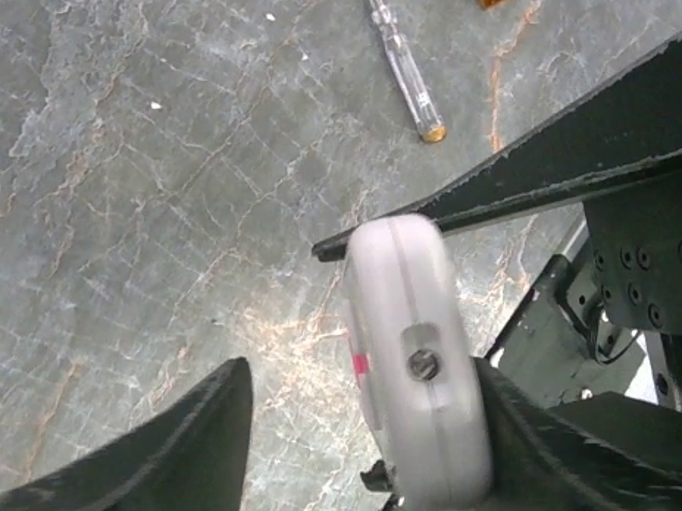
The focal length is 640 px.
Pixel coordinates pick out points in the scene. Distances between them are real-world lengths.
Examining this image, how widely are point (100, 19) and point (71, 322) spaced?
0.412 ft

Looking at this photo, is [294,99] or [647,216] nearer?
[647,216]

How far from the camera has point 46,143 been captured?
259mm

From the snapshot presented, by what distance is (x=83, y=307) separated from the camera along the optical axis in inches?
10.42

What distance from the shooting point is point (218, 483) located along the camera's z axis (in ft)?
0.377

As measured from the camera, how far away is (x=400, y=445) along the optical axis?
0.341 ft

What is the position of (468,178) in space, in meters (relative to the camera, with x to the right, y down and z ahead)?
(0.028, -0.017, 0.138)

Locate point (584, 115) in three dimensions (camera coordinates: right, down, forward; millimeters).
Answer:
(46, -26, 120)

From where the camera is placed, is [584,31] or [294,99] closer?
[294,99]

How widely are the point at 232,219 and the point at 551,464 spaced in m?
0.234

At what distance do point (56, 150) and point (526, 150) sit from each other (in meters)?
0.202

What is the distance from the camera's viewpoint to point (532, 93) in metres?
0.394

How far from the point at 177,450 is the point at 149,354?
0.197 m

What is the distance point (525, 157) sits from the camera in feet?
0.425

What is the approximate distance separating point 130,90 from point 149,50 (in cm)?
2.0

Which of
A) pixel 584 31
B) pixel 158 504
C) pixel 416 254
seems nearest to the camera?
pixel 158 504

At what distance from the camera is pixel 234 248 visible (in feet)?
0.976

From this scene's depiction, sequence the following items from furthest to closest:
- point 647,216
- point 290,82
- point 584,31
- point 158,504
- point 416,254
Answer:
1. point 584,31
2. point 290,82
3. point 647,216
4. point 416,254
5. point 158,504

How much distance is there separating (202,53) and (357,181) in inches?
3.79

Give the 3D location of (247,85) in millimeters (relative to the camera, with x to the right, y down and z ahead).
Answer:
(-43, -79, 302)

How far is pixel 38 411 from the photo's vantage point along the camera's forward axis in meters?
0.256

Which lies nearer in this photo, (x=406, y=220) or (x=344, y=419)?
(x=406, y=220)

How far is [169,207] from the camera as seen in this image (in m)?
0.283
